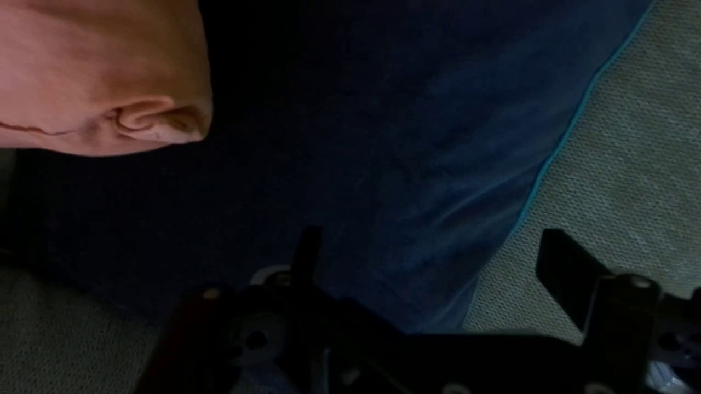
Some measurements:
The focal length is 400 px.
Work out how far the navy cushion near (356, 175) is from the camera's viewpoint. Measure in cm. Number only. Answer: 21.4
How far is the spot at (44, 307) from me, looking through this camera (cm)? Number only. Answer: 32.1
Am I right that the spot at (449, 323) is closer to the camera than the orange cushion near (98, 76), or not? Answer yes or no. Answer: No.
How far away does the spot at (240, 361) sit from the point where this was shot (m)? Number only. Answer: 0.114
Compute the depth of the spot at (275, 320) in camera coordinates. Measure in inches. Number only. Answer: 4.4
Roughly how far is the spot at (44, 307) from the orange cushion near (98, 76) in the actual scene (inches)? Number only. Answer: 10.8
